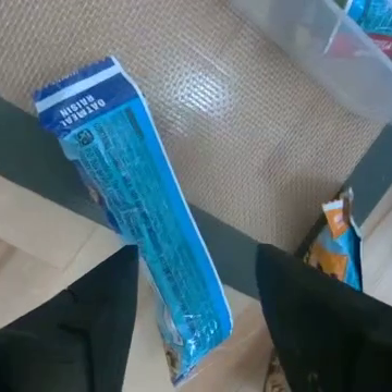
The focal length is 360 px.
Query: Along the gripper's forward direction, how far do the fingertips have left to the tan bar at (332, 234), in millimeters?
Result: 38 millimeters
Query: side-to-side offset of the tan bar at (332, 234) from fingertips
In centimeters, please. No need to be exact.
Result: right: 6 centimeters
